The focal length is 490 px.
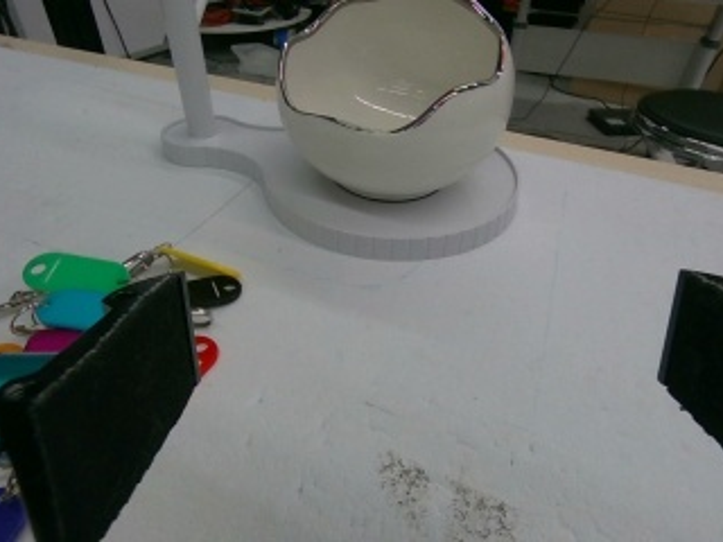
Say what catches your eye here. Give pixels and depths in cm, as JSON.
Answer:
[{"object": "tags", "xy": [66, 296], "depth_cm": 22.0}, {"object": "bowl", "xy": [394, 95], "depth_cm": 32.2}]

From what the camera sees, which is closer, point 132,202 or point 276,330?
point 276,330

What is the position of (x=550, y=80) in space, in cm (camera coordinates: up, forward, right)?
(90.1, 228.2, 89.1)

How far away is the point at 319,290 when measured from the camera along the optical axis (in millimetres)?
251

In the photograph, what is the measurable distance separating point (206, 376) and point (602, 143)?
203.2 centimetres

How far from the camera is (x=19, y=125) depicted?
394 mm

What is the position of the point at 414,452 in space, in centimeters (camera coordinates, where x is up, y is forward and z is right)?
(-6.8, 18.3, 2.0)

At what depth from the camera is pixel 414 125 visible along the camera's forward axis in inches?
9.16

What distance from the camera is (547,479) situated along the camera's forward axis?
175 millimetres

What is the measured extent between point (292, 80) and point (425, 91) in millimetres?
88

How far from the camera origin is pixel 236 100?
447 mm

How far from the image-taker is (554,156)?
1.300ft

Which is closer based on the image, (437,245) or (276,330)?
(276,330)

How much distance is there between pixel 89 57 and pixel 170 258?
18.08 inches

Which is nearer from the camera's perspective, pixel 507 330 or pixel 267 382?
pixel 267 382

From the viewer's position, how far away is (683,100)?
1023 mm

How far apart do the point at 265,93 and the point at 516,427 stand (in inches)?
16.78

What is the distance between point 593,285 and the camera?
25.8cm
